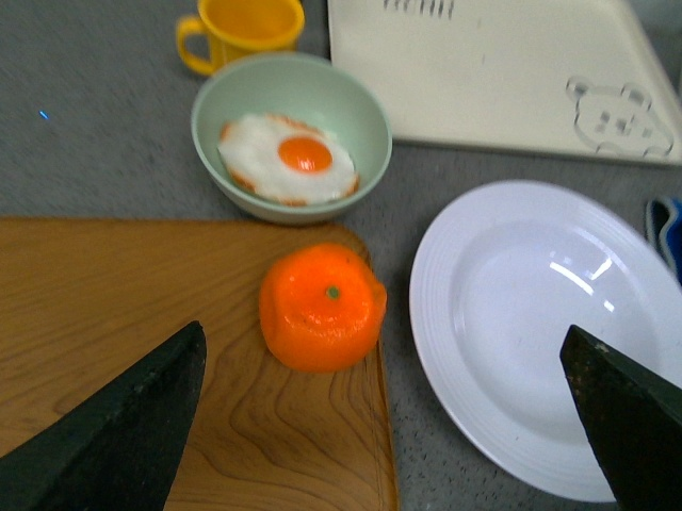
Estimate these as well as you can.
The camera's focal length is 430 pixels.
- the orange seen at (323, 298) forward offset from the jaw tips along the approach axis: 103 millimetres.
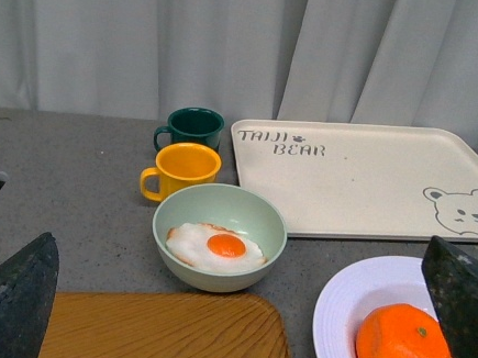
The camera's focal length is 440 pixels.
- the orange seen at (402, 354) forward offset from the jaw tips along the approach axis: 135 millimetres.
